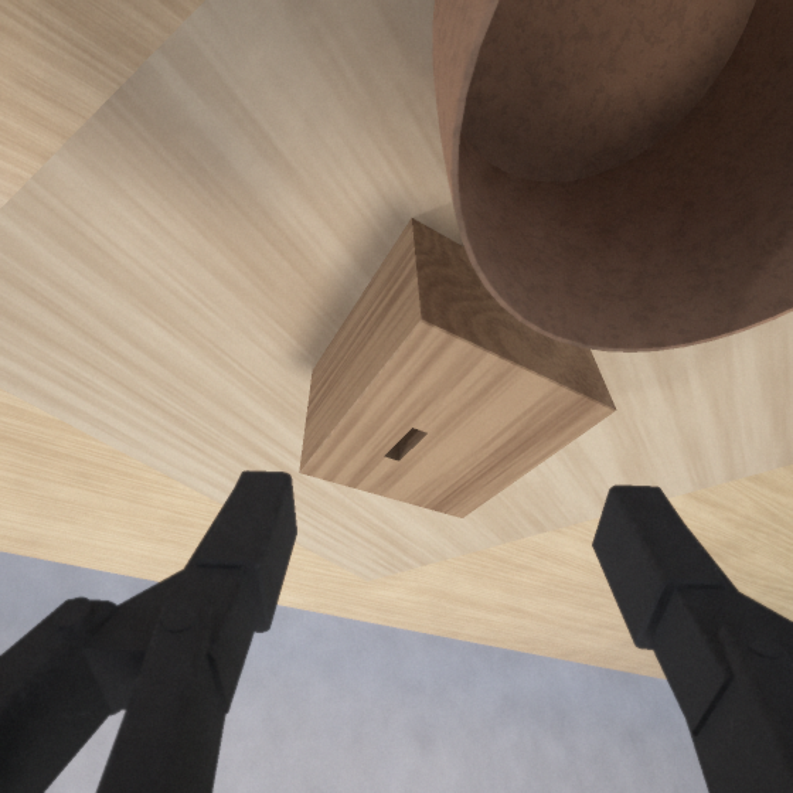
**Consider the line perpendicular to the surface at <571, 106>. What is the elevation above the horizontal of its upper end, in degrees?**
90

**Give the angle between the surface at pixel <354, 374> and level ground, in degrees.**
90

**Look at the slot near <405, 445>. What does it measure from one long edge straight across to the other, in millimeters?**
7

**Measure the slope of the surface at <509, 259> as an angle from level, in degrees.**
89

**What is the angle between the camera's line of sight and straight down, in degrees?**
48

